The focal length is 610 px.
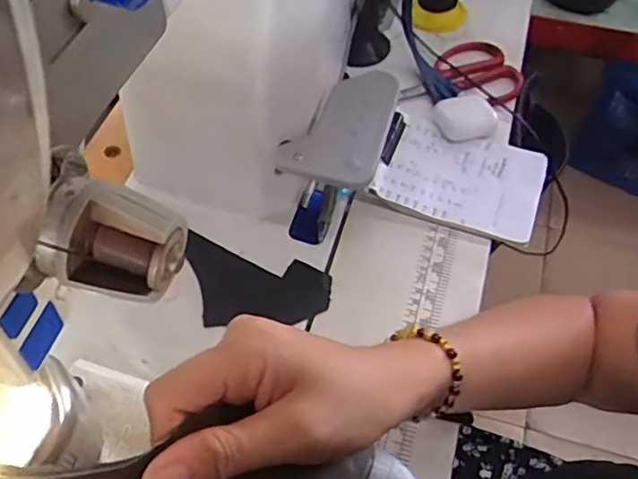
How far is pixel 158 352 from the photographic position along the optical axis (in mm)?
431

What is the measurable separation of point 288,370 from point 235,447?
33 millimetres

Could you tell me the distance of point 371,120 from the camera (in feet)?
1.526

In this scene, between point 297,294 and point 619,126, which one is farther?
point 619,126

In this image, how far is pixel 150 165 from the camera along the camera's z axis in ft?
1.572

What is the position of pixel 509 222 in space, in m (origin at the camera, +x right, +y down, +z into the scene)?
(0.156, -0.014, 0.497)

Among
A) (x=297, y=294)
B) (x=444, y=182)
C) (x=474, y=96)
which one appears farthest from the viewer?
(x=474, y=96)

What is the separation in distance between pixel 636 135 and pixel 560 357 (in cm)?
137.5

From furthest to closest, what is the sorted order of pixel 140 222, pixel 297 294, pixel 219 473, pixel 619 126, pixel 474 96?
pixel 619 126 → pixel 474 96 → pixel 297 294 → pixel 219 473 → pixel 140 222

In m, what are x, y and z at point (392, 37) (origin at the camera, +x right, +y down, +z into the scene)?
(0.085, -0.231, 0.694)

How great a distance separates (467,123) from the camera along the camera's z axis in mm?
569

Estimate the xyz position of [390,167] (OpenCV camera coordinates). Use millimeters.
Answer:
(63, -64, 535)

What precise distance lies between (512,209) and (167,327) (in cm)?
29.4

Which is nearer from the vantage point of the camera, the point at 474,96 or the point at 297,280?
the point at 297,280

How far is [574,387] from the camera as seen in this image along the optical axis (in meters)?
0.399

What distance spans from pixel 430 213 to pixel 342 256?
0.086 m

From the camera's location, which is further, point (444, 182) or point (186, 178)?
point (444, 182)

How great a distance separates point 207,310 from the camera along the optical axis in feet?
1.485

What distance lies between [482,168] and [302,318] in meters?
0.218

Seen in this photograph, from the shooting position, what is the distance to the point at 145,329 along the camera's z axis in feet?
1.437

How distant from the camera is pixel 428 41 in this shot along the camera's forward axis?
67.5cm

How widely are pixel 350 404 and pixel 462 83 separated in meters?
0.462

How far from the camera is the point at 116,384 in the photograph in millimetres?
408
